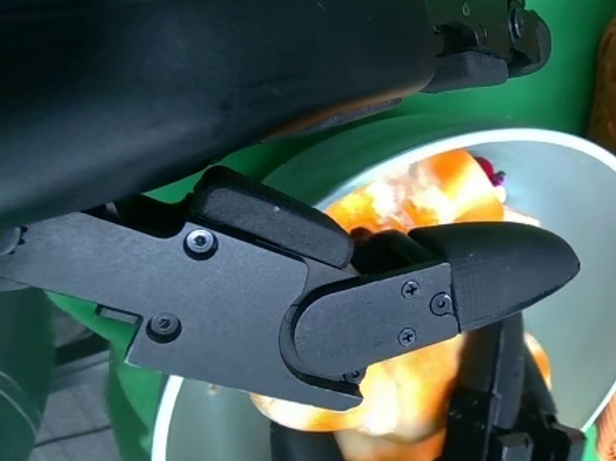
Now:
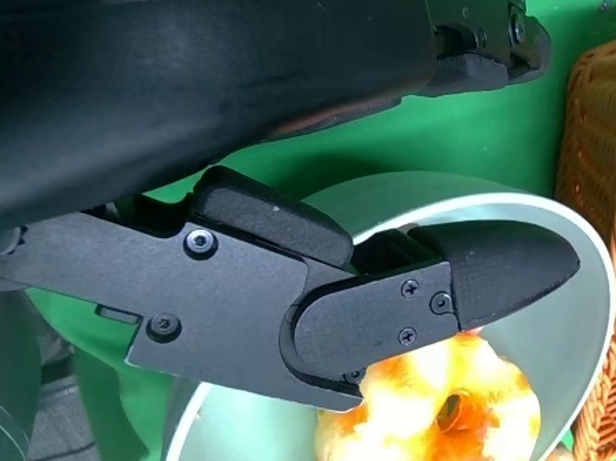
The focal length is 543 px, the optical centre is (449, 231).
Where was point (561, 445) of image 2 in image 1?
[584, 438]
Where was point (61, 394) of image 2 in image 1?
[85, 372]
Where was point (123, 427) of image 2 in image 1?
[121, 403]
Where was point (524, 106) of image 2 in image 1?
[550, 71]
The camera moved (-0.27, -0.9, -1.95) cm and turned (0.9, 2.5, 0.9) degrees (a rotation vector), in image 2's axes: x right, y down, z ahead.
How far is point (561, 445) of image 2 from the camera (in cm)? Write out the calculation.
In image 1: (584, 438)
Lens distortion: small
Corrected for the turn = (584, 438) rotated by (-0.9, -2.5, -0.9) degrees = (563, 444)
Shift in x = 563 - 561 = 2 px, too small to triangulate
Estimated depth: about 32.6 cm
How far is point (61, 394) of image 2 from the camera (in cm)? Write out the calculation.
In image 1: (85, 372)
Lens distortion: too large to triangulate
Estimated depth: about 91.1 cm
